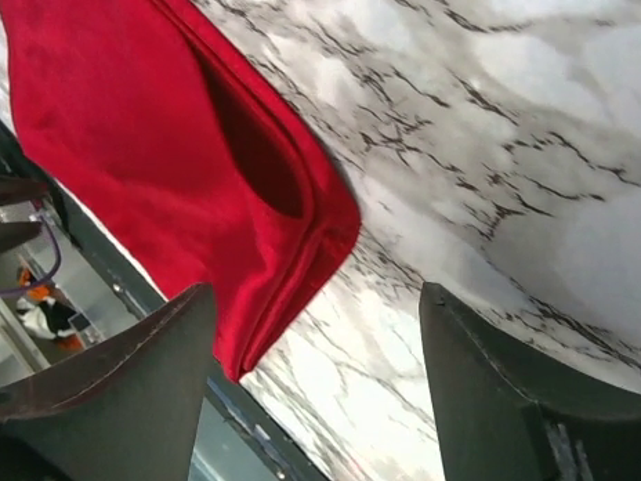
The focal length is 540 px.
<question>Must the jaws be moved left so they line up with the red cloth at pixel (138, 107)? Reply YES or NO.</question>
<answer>YES</answer>
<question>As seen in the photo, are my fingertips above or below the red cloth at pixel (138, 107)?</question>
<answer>below</answer>
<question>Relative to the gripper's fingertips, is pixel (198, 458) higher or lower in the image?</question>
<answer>lower</answer>
